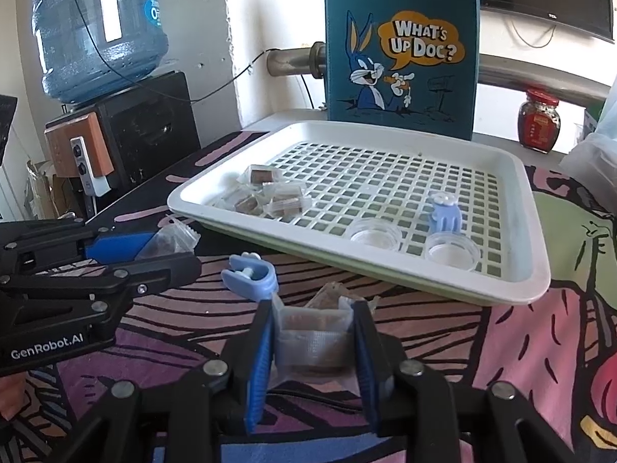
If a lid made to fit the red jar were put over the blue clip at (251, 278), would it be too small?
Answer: no
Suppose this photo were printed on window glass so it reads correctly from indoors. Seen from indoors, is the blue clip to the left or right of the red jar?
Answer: left
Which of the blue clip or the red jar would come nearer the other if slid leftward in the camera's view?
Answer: the red jar
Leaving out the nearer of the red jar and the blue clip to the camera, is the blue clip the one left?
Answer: no
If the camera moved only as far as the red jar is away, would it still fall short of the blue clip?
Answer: no
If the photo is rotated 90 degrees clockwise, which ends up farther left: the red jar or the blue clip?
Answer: the blue clip
